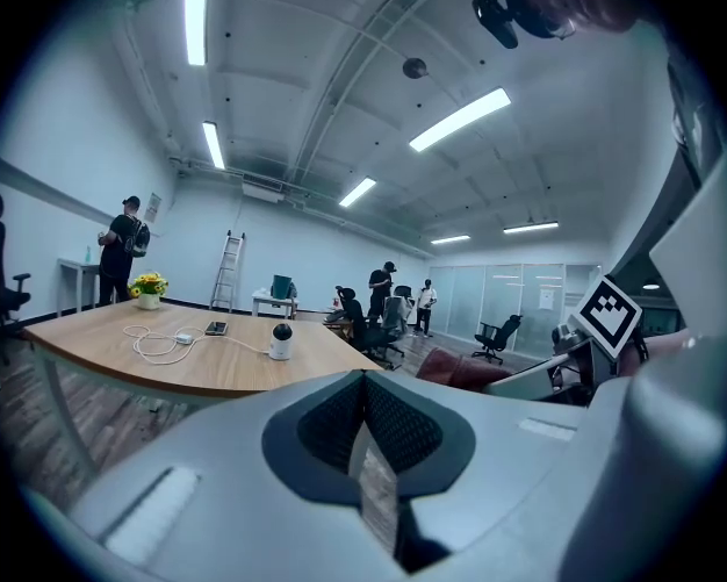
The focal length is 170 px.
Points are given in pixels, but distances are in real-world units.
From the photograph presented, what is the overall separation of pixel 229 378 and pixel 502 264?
19.481 ft

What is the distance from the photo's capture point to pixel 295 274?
423.2cm

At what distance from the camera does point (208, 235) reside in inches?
122.55

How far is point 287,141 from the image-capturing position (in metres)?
2.44

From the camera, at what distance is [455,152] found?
2477 millimetres

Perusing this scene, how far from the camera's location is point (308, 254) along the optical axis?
172.18 inches

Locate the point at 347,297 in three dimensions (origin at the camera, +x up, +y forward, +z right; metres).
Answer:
(-0.083, 2.063, -0.186)

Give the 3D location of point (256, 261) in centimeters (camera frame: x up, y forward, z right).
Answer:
(67.8, 374.2, -254.4)

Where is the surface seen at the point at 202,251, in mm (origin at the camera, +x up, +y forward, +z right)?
(866, 3066, -3620)

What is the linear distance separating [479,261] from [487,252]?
0.38 m

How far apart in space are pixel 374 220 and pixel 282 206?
261.5cm

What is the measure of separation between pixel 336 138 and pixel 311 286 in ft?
11.02

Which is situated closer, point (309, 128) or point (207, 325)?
point (207, 325)

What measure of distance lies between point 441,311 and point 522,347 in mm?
2699

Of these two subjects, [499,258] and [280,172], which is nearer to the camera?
[280,172]

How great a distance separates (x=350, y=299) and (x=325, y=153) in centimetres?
304.9

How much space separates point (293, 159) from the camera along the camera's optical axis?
9.717 ft

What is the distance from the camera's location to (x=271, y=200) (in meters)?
3.67

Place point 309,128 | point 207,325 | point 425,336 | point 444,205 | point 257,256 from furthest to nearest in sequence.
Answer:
point 425,336
point 444,205
point 257,256
point 309,128
point 207,325

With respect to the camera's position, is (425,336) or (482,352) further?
(425,336)

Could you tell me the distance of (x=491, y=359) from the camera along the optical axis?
120.38 inches

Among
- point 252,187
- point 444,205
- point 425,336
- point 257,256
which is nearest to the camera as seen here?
point 252,187

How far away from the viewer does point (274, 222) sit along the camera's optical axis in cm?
390.4
